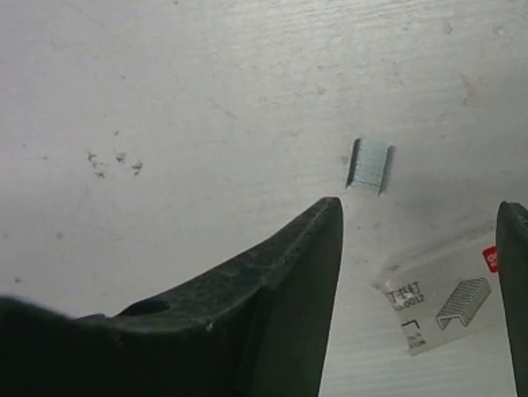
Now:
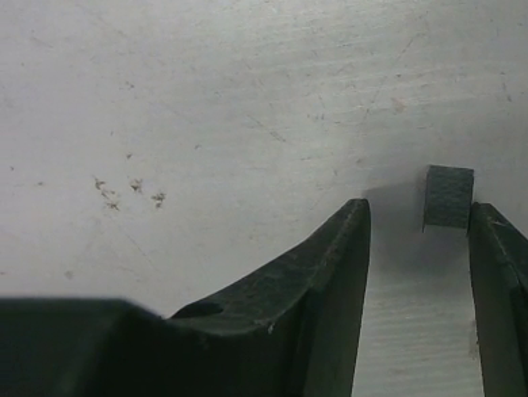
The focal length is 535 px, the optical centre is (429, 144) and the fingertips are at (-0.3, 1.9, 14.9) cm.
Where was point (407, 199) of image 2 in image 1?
[329, 162]
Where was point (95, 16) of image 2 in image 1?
[99, 26]
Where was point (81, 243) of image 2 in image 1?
[72, 207]
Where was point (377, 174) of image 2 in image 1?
[305, 143]
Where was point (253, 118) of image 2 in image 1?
[213, 101]
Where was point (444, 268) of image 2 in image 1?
[362, 221]
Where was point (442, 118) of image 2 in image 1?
[352, 98]
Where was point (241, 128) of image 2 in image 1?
[204, 109]
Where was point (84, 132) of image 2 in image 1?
[83, 114]
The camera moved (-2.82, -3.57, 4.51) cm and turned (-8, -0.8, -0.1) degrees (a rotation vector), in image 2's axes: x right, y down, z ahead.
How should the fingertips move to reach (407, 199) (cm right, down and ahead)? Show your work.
Match in image 1: (329, 162)
Lens distortion: small
Without the rotation = (329, 162) rotated by (8, 0.8, 0.1) degrees = (336, 87)
Parallax in y = 87 - 199 = -112 px
Pixels from centre = 87 - 144 = -57 px
Depth = (focal length * move down - pixels from centre * move ahead) / parallax = (535 * (-3.57) - (-57) * 4.51) / (-112) = (-1909.95 - (-257.07)) / (-112) = -1652.88 / (-112) = 14.8 cm
Right of the camera = (x - centre x) * depth / focal length = (407 - 429) * 14.8 / 535 = -0.6 cm
Down from the camera = (y - centre y) * depth / focal length = (199 - 144) * 14.8 / 535 = 1.5 cm
Offset = (right, down, depth) - fingertips = (-0.6, 1.5, 14.8) - (-0.3, 1.9, 14.9) = (-0.3, -0.4, -0.1) cm
Between the fingers? yes
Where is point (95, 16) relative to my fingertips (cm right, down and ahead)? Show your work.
Match in image 1: (99, 26)
Lens distortion: small
Without the rotation = (99, 26) rotated by (8, 0.8, 0.1) degrees = (96, -55)
Parallax in y = -55 - 16 = -71 px
Pixels from centre = -55 - 144 = -199 px
Depth = (focal length * move down - pixels from centre * move ahead) / parallax = (535 * (-3.57) - (-199) * 4.51) / (-71) = (-1909.95 - (-897.49)) / (-71) = -1012.46 / (-71) = 14.3 cm
Right of the camera = (x - centre x) * depth / focal length = (95 - 429) * 14.3 / 535 = -8.9 cm
Down from the camera = (y - centre y) * depth / focal length = (16 - 144) * 14.3 / 535 = -3.4 cm
Offset = (right, down, depth) - fingertips = (-8.9, -3.4, 14.3) - (-0.3, 1.9, 14.9) = (-8.6, -5.3, -0.6) cm
Between the fingers? no
